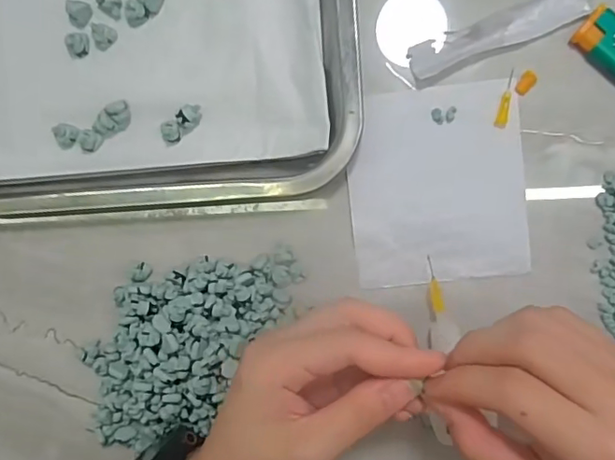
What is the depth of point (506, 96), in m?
0.294
